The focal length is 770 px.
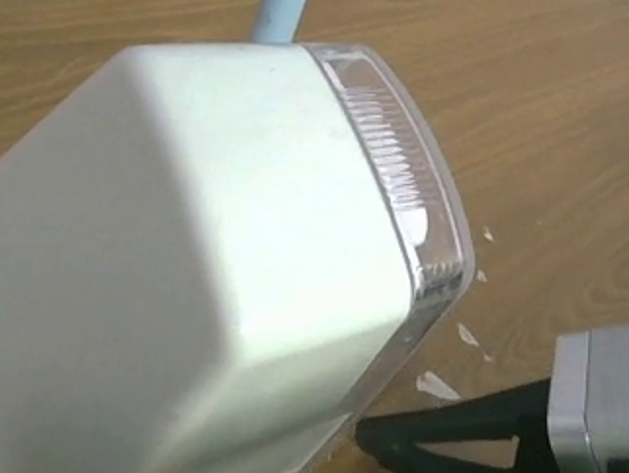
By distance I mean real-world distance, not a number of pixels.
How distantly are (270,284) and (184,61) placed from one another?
0.090ft

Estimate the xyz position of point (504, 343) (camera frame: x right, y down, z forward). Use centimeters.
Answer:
(9.1, 5.1, 36.8)

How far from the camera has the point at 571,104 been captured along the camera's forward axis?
48.8 cm

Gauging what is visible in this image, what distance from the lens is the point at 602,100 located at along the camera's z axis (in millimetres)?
510

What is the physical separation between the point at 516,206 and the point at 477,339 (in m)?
0.092

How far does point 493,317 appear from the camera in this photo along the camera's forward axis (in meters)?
0.370

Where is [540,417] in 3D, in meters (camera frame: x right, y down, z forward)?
(0.075, 0.060, 0.256)

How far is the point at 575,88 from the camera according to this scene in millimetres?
499

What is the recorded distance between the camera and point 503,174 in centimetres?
42.3

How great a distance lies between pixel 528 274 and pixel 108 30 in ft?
0.779

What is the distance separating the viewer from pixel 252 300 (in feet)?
0.254

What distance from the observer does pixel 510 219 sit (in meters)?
0.409

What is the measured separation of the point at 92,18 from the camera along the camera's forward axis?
0.331 metres

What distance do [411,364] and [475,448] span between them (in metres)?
0.046

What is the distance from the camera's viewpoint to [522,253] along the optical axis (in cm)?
40.2

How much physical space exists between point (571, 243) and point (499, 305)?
0.078 m

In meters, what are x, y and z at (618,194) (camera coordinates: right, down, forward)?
(0.186, -0.026, 0.469)
